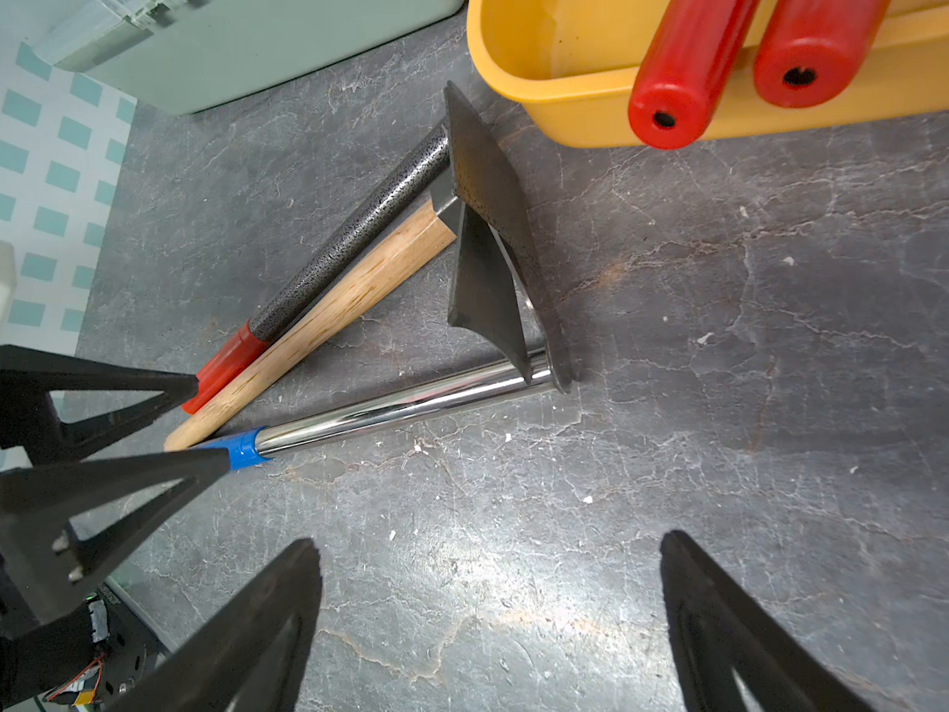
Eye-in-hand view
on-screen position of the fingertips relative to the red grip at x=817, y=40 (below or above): below
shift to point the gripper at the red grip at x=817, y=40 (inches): right 3 / up 4
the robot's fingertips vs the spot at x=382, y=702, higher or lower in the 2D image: higher
